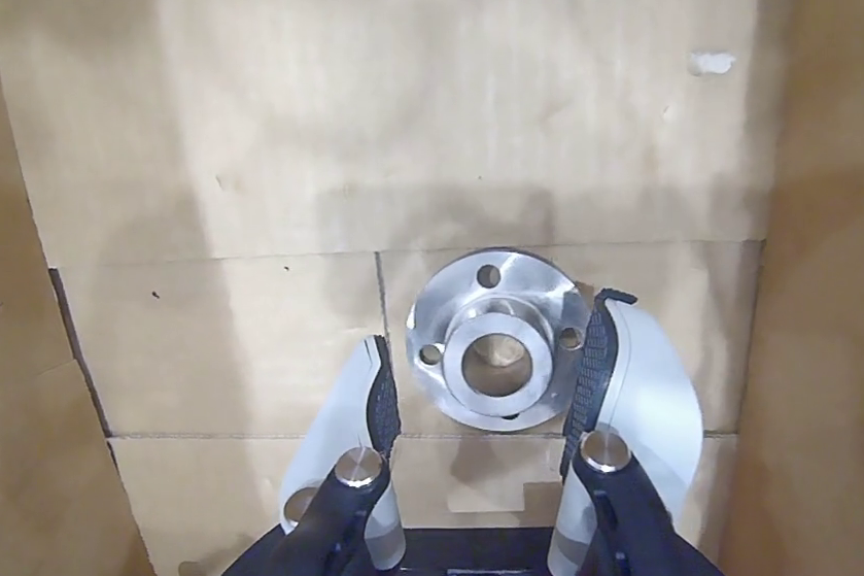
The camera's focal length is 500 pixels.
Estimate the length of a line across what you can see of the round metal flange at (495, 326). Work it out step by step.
Actual size ≈ 5.6 cm
Edge pixels: (477, 428), (510, 248)
Size in the image = √((510 − 477)² + (428 − 248)²) = 183 px
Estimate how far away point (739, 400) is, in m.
0.156
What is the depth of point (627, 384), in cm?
10.0
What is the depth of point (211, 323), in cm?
16.2
